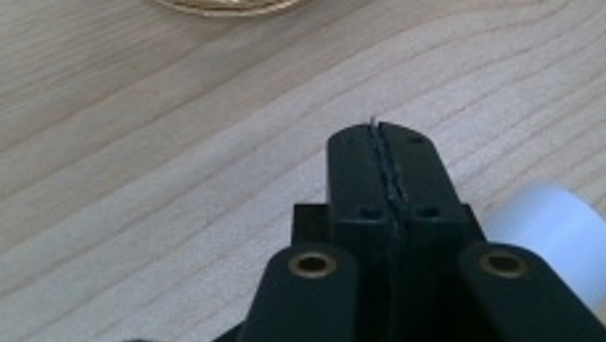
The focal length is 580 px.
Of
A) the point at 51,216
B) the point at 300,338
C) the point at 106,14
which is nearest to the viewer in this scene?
the point at 300,338

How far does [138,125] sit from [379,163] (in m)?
0.062

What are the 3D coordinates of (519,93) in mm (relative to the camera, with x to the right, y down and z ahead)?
(53, -19, 139)

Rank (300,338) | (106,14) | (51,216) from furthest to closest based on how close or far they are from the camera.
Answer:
(106,14), (51,216), (300,338)

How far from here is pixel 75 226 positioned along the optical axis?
121 millimetres

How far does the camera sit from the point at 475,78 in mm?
140

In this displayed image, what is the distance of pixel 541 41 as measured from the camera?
14.5 cm

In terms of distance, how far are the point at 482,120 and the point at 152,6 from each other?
0.087 meters

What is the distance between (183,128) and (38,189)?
0.033 meters

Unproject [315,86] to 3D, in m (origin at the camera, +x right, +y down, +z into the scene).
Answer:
(0.003, -0.020, 0.137)

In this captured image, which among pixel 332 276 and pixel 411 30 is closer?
pixel 332 276

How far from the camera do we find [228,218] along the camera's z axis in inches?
4.86

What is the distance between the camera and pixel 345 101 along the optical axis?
13.6 centimetres

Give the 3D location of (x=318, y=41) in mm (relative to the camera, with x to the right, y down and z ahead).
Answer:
(4, -32, 142)

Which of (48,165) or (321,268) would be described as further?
(48,165)

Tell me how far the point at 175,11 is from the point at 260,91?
0.032 meters

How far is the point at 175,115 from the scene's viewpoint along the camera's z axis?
0.434 feet

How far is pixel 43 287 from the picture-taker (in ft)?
0.381

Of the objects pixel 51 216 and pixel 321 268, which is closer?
pixel 321 268

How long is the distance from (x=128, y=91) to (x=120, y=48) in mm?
12

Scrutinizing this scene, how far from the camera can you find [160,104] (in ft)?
0.437

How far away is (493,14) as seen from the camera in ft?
0.486

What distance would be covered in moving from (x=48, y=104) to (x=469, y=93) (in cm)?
9.9
